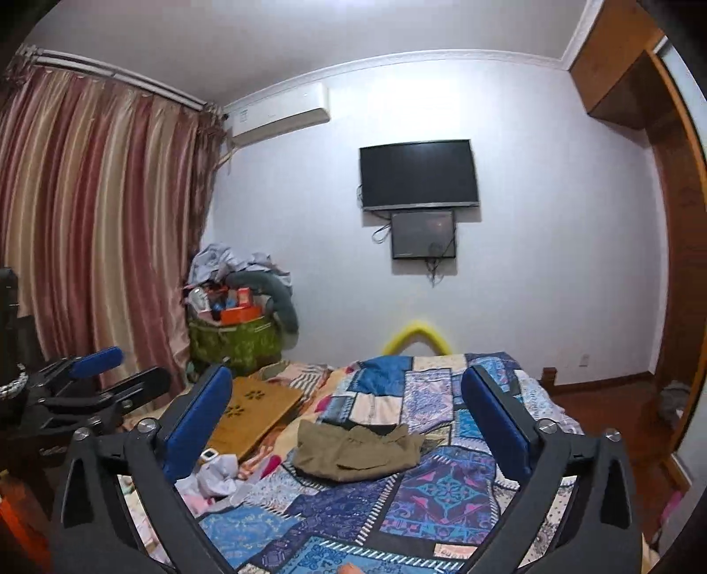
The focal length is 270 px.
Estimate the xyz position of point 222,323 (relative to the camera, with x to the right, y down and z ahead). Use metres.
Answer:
(-0.823, 0.198, 1.681)

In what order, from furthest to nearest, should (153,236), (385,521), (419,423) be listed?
(153,236) > (419,423) > (385,521)

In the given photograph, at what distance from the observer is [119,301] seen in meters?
1.238

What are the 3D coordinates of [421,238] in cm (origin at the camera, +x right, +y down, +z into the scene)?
(46.3, -34.2, 162.2)

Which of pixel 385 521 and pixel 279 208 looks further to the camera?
pixel 279 208

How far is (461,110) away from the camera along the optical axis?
4.929ft

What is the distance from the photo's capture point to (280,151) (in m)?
1.984

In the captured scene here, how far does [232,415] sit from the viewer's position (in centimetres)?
77.8

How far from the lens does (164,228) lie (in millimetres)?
1578

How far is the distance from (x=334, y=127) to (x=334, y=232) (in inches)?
33.36

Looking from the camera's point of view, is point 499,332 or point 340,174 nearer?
point 499,332

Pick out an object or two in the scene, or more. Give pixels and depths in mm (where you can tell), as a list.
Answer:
- green bag (238, 344): 1647 mm
- curtain (97, 230)
- wooden lap tray (252, 411): 816 mm
- TV (418, 175): 1599 mm

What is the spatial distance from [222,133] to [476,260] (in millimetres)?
2337

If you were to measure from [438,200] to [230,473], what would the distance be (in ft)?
5.585

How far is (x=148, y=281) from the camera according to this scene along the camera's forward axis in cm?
142.8

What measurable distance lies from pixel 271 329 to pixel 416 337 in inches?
39.66

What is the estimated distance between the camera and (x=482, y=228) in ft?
5.102

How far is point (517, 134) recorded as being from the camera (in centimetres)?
139.1
